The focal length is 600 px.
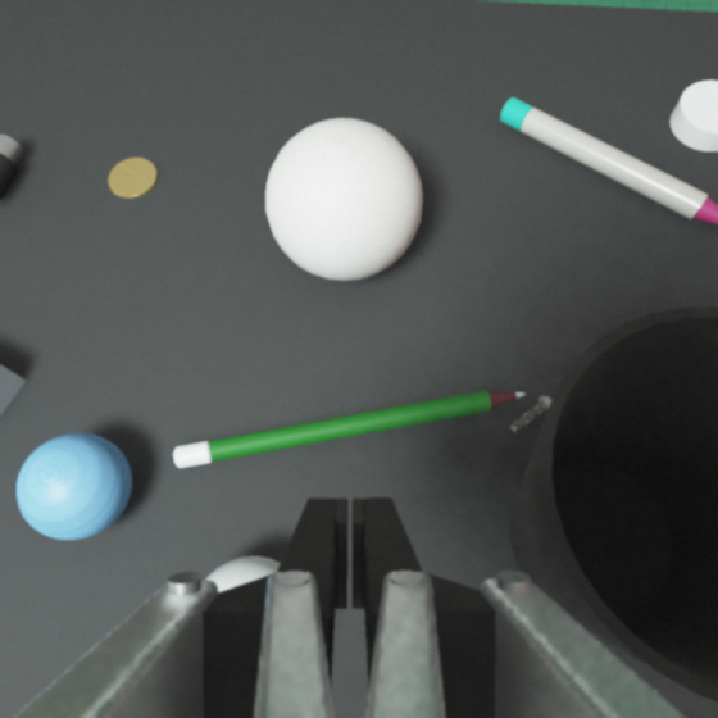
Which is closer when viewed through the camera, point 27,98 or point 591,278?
point 591,278

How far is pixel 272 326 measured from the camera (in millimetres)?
273

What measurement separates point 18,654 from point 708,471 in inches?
10.12

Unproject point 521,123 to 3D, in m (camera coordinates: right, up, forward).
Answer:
(0.081, 0.118, 0.300)

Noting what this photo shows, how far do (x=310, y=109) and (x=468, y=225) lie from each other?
0.360 feet

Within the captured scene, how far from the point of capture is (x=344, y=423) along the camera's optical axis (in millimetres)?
244

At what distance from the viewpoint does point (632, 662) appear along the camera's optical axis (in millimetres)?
215

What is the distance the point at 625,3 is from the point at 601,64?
1.199 m

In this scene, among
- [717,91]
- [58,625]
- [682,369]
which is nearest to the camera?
[682,369]

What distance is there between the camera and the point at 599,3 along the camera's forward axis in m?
1.273

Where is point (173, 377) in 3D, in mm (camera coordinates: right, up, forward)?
(-82, -8, 265)

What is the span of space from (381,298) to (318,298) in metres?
0.029

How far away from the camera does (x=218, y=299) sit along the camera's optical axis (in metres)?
0.279

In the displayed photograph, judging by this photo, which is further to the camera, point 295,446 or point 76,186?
point 76,186

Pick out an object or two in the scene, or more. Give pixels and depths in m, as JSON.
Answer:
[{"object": "marker", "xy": [609, 162], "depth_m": 0.286}, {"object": "ball", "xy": [73, 486], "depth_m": 0.210}, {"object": "bolt", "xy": [531, 413], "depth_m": 0.247}, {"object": "pen", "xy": [340, 427], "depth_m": 0.244}, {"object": "coin", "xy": [132, 178], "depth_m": 0.306}, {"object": "cap", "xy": [698, 117], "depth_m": 0.292}]

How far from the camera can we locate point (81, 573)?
0.235 metres

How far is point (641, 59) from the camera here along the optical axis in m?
0.324

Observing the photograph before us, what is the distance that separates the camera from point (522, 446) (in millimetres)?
246
